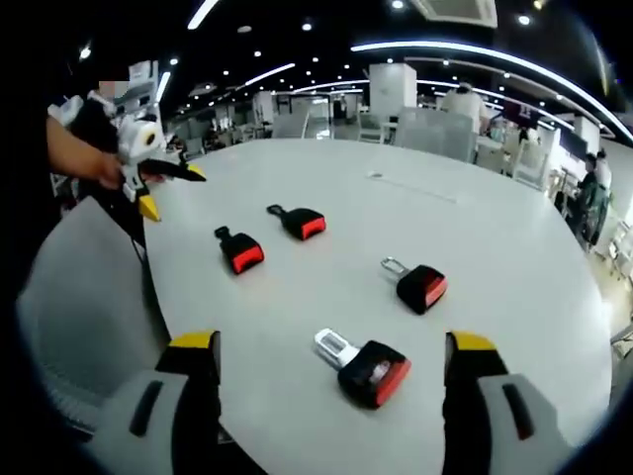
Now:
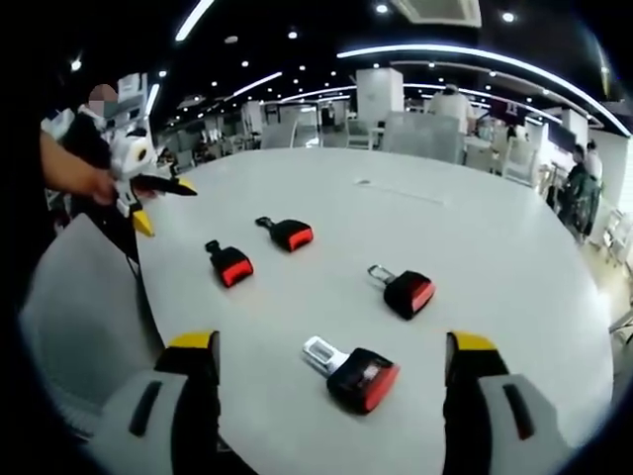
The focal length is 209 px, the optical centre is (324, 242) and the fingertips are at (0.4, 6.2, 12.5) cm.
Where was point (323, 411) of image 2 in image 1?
[332, 405]
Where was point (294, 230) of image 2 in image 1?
[306, 218]
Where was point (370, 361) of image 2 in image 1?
[382, 355]
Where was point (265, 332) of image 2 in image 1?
[275, 321]
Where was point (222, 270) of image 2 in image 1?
[232, 257]
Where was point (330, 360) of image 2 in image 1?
[342, 353]
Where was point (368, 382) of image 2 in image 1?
[379, 377]
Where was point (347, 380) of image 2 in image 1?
[358, 374]
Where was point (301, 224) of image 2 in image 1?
[313, 213]
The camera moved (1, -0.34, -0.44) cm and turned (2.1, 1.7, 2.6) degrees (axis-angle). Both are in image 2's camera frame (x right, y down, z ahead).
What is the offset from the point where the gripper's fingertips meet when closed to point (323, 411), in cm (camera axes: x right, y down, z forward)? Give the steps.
In image 1: (332, 405)
Lens distortion: too large to triangulate
Depth by eye: about 13.7 cm
Right of the camera: about 0.0 cm
Down from the camera: about 14.6 cm
Offset = (right, down, depth) - fingertips = (0.0, 14.6, 13.7) - (0.4, 6.2, 12.5) = (-0.4, 8.4, 1.2) cm
Between the fingers? no
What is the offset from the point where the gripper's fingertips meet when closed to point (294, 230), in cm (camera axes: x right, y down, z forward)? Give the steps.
In image 1: (306, 218)
Lens distortion: small
With the camera's turn undone = (306, 218) rotated by (-2.1, -1.7, -2.6) degrees = (299, 227)
Disparity in x = 299 - 294 = 5 px, too small to triangulate
Depth by eye: about 33.2 cm
Right of the camera = (x - centre x) * depth / focal length = (294 - 324) * 33.2 / 209 = -4.8 cm
Down from the camera = (y - centre y) * depth / focal length = (230 - 242) * 33.2 / 209 = -1.9 cm
Offset = (right, down, depth) - fingertips = (-4.8, -1.9, 33.2) - (0.4, 6.2, 12.5) = (-5.2, -8.1, 20.7) cm
Between the fingers? no
